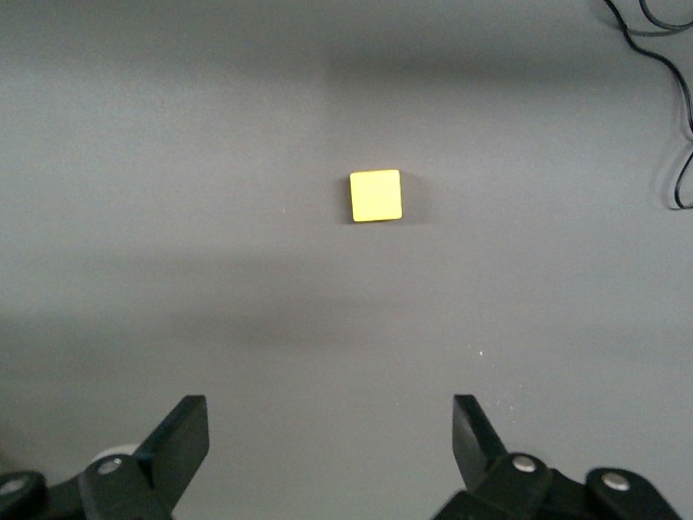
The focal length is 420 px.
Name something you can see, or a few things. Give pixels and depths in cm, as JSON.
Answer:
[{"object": "small yellow cube", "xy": [375, 197], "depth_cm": 43.2}]

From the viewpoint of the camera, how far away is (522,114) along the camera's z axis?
0.452 metres

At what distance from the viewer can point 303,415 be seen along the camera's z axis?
0.549 metres

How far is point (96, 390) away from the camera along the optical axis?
0.557 meters

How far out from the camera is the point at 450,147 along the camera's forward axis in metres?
0.464

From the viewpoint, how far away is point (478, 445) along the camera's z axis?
11.6cm

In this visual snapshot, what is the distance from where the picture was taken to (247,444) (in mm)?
564

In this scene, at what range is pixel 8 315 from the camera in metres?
0.539

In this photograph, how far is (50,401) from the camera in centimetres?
56.5

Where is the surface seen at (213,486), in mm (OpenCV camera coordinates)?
(-190, 315, 582)

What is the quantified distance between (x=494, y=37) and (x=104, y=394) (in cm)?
64.7

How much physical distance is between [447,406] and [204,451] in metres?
0.443

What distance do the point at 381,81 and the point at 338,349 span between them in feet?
1.039

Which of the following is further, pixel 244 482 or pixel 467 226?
pixel 244 482

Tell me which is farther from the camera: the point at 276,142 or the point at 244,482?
the point at 244,482

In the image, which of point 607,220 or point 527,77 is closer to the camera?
point 527,77

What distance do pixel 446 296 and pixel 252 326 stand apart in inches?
9.51

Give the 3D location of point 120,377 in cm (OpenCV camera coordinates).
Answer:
(-30.3, 15.4, 55.1)
